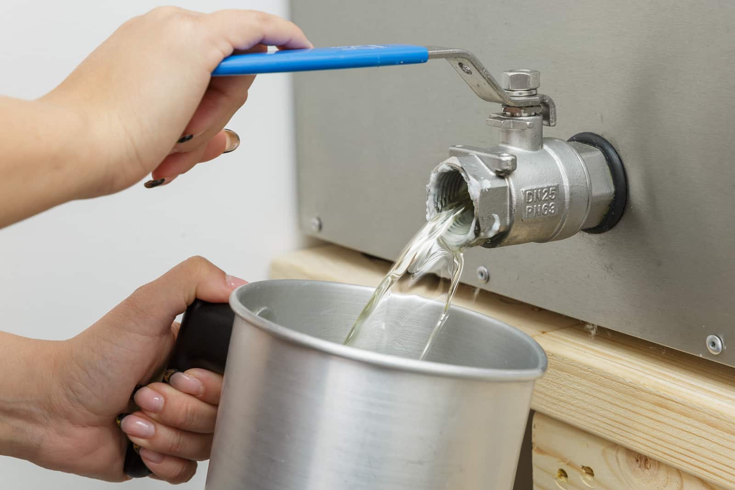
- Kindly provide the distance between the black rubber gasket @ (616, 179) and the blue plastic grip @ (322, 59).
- around 17.6 cm
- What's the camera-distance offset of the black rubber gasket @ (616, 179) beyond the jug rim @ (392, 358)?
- around 12.7 cm
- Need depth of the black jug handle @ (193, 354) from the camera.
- around 60.6 cm
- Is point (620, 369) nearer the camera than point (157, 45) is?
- no
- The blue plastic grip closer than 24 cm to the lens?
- no
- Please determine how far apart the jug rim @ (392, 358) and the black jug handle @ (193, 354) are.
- around 18.9 cm
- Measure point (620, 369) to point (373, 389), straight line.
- around 17.1 cm
